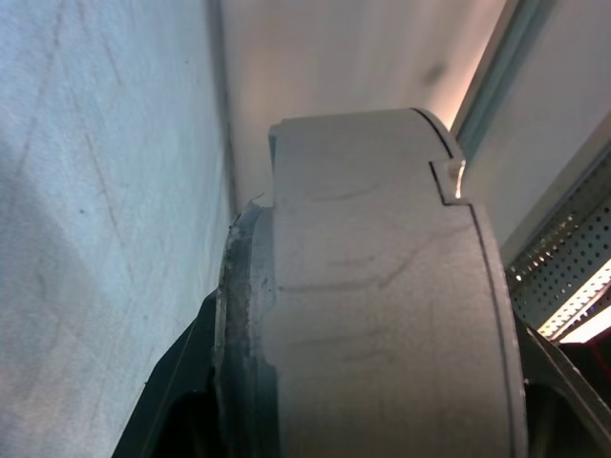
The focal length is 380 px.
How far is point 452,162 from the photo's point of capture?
0.071 meters

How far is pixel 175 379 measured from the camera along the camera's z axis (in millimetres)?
67

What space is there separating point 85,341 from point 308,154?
17.4cm

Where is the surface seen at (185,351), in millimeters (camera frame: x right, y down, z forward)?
(-24, 24, 74)

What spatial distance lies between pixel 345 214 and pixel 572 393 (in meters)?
0.049

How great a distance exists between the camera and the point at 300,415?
59 millimetres

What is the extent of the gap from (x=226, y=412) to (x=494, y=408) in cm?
4.4

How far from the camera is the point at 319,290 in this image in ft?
0.202

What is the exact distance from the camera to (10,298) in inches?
5.23

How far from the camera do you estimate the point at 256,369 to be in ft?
0.201

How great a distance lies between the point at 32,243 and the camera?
0.474 feet

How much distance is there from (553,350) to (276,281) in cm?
5.5

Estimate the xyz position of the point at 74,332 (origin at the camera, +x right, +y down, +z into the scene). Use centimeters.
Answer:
(-11.1, 4.8, 17.7)

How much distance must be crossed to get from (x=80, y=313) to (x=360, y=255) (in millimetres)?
173

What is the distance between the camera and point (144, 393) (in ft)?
0.224

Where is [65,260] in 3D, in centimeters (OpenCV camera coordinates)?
(-10.9, 1.3, 16.7)

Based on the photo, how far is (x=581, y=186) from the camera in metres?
0.738

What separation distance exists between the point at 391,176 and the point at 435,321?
1.06 inches
